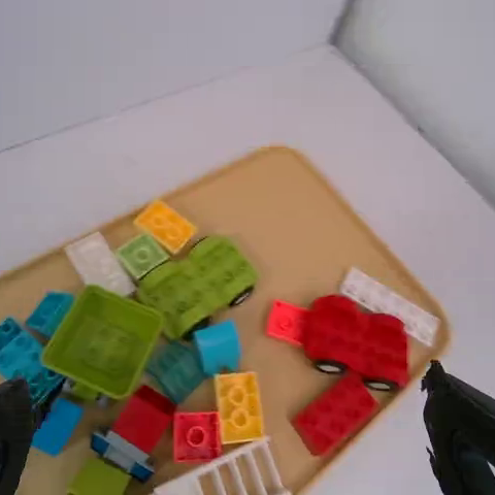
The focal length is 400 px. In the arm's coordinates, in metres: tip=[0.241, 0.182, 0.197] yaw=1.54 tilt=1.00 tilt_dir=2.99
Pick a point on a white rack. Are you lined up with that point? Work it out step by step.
White rack: at (224, 476)
Where the gripper would land, going straight down: (168, 457)
Gap right in the picture: about 0.038 m
Gap up in the picture: about -0.012 m
Picture right, in the arm's axes = (cos(yaw), sin(yaw)) = (cos(1.54), sin(1.54)) = (0.031, 1.000)
Picture up, in the arm's axes = (-sin(yaw), cos(yaw)) = (-1.000, 0.031)
Move = gap right * picture right + gap up * picture up = 0.038 * (0.031, 1.000) + (-0.012) * (-1.000, 0.031) = (0.013, 0.038) m
Goal = tip + move = (0.241, 0.182) + (0.013, 0.038) = (0.254, 0.220) m
Length of the move = sqrt(0.013^2 + 0.038^2) = 0.040 m
Lined up (within 0.02 m)? 0.040 >= 0.02, so no
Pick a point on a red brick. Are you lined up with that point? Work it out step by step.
Red brick: at (196, 436)
Where the gripper would land, going straight down: (168, 457)
Gap right in the picture: about 0.018 m
Gap up in the picture: about 0.013 m
Picture right, in the arm's axes = (cos(yaw), sin(yaw)) = (cos(1.54), sin(1.54)) = (0.031, 1.000)
Picture up, in the arm's axes = (-sin(yaw), cos(yaw)) = (-1.000, 0.031)
Move = gap right * picture right + gap up * picture up = 0.018 * (0.031, 1.000) + 0.013 * (-1.000, 0.031) = (-0.012, 0.018) m
Goal = tip + move = (0.241, 0.182) + (-0.012, 0.018) = (0.229, 0.200) m
Length of the move = sqrt((-0.012)^2 + 0.018^2) = 0.022 m
Lined up (within 0.02 m)? 0.022 >= 0.02, so no
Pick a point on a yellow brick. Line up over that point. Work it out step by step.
Yellow brick: at (239, 407)
Where the gripper would land, going straight down: (168, 457)
Gap right in the picture: about 0.049 m
Gap up in the picture: about 0.034 m
Picture right, in the arm's axes = (cos(yaw), sin(yaw)) = (cos(1.54), sin(1.54)) = (0.031, 1.000)
Picture up, in the arm's axes = (-sin(yaw), cos(yaw)) = (-1.000, 0.031)
Move = gap right * picture right + gap up * picture up = 0.049 * (0.031, 1.000) + 0.034 * (-1.000, 0.031) = (-0.032, 0.050) m
Goal = tip + move = (0.241, 0.182) + (-0.032, 0.050) = (0.209, 0.232) m
Length of the move = sqrt((-0.032)^2 + 0.050^2) = 0.059 m
Already lined up (within 0.02 m)? 0.059 >= 0.02, so no
